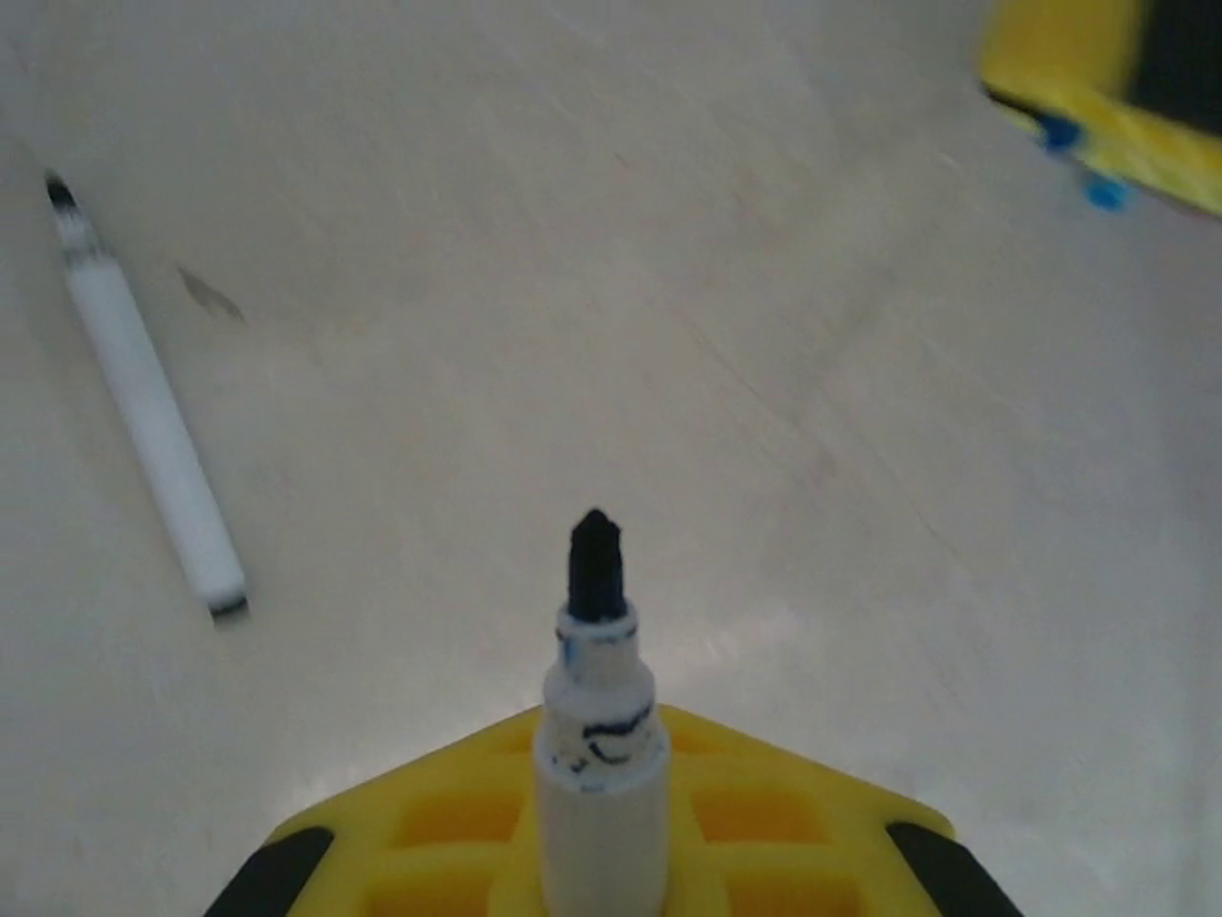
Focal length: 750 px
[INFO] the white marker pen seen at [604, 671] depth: 53 mm
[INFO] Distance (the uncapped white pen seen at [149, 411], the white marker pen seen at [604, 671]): 129 mm
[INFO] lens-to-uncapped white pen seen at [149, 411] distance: 145 mm
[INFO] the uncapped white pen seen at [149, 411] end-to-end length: 90 mm
